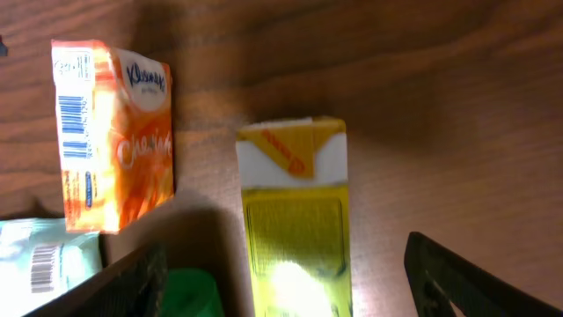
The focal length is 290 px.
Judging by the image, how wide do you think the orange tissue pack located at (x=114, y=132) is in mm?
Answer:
50
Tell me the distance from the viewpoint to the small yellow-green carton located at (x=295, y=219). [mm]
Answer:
100
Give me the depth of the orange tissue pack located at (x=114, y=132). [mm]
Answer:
109
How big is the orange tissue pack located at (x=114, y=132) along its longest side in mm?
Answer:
71
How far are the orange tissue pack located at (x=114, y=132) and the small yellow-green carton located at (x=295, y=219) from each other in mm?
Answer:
76
